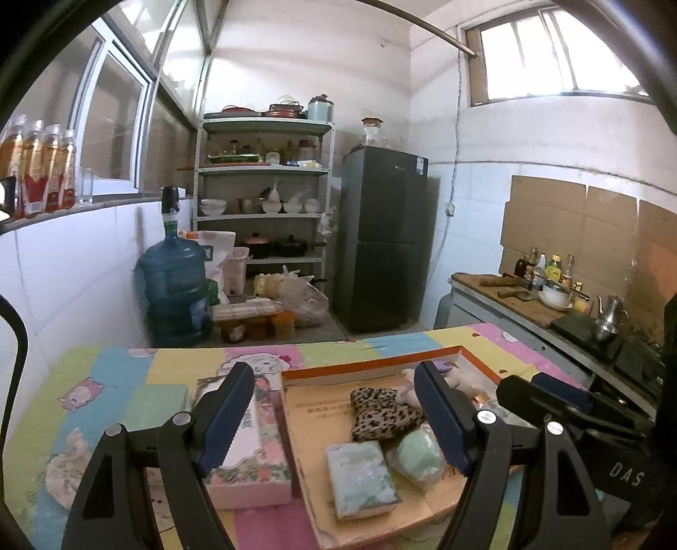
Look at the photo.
Query: What is the distance between the camera and the spot at pixel x=403, y=319? No need to be exact. Tell me briefly.
Result: About 2.3 meters from the camera.
Query: How far does the spot at pixel x=539, y=298 lie from the point of view of this shot? No need to be exact. Tell me briefly.
Result: 0.9 meters or so.
Query: The spot at pixel x=199, y=141 or the spot at pixel x=438, y=421: which one is nearer the camera? Tell me briefly.
Result: It looks like the spot at pixel x=438, y=421 is nearer.
Query: Say the depth of the spot at pixel x=320, y=194. No need to be exact. Tell me briefly.
Result: Somewhere near 1.9 meters.
Query: Let me know the depth of the spot at pixel x=410, y=180. No need to be exact. Tell me briefly.
Result: It's about 1.8 meters away.
Query: is the spot at pixel x=354, y=506 further away than 0.3 meters from cam
Result: nope
Query: Using depth, how far is the spot at pixel x=410, y=180 from the spot at pixel x=354, y=506? No need to be exact. Tell me briefly.
Result: That's roughly 2.0 meters.
